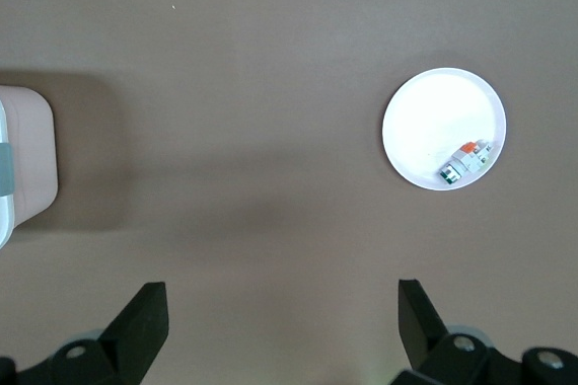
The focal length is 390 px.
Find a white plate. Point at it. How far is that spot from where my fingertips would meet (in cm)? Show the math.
Where the fingertips would meet: at (282, 288), depth ~ 16.4 cm
White plate: at (444, 108), depth ~ 59.4 cm
Ahead = object depth - fingertip depth = 59.4 - 16.4 = 43.0 cm
Right of the fingertips ~ 21.7 cm
Down from the fingertips ~ -11.5 cm
Distance = sqrt(ahead**2 + right**2 + down**2) = sqrt(43.0**2 + 21.7**2 + (-11.5)**2) = 49.5 cm
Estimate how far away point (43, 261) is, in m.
0.646
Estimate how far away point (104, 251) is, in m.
0.641
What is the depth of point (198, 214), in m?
0.629
